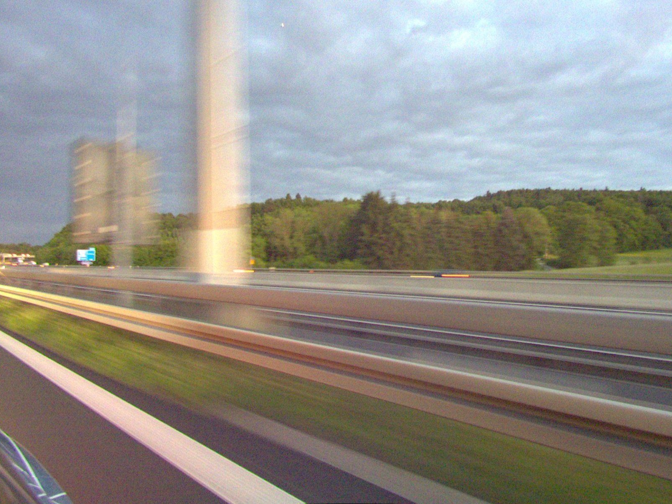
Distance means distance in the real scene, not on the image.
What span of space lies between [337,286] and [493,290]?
9.65 m

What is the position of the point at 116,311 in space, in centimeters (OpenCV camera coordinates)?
(-839, 223, 1647)

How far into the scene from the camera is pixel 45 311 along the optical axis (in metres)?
11.2

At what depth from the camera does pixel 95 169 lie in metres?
10.6

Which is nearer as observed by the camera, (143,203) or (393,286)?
(143,203)

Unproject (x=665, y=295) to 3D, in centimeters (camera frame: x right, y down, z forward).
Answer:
(1155, 150, 1413)

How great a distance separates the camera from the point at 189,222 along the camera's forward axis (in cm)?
807

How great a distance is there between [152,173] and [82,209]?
1.99 metres

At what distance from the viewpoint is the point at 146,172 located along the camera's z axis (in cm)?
1150

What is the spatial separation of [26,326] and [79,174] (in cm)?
357

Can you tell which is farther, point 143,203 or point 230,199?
point 143,203

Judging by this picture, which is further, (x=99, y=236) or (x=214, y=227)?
(x=99, y=236)

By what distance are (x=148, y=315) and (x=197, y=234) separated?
5843 mm

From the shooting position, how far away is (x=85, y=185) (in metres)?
10.4

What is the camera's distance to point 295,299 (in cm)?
842

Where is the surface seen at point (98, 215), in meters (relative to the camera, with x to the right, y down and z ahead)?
(-5.81, -0.86, 10.57)

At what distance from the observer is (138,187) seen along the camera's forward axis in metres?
11.3

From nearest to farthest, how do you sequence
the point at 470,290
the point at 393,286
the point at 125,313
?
the point at 125,313
the point at 470,290
the point at 393,286

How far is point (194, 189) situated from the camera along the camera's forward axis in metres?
7.99

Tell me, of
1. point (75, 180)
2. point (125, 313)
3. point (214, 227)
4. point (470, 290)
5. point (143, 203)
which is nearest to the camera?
point (214, 227)

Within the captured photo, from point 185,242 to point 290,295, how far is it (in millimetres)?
2205

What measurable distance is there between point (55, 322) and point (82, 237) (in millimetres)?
2071

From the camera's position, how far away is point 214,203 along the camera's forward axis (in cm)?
751
